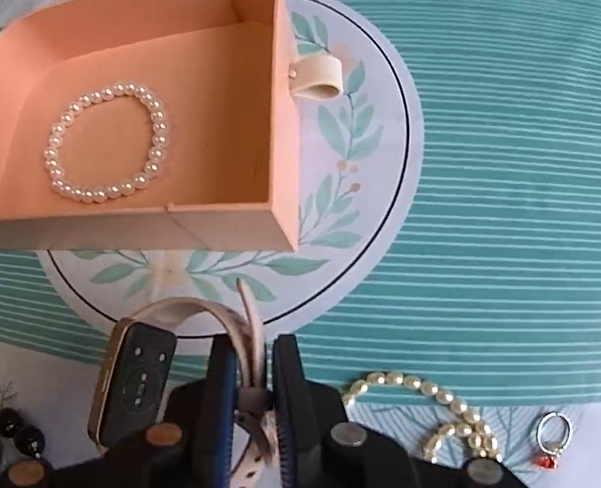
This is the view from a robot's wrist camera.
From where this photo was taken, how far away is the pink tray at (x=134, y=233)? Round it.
About 0.17 meters.
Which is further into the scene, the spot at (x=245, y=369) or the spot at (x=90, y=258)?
The spot at (x=90, y=258).
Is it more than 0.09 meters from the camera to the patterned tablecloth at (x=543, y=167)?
Yes.
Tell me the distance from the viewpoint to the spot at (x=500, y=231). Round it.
About 0.17 meters.
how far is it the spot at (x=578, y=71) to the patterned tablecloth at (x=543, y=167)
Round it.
About 0.07 meters.
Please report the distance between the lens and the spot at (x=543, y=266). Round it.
About 0.16 meters.
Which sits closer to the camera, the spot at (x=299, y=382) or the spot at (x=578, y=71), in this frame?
The spot at (x=299, y=382).
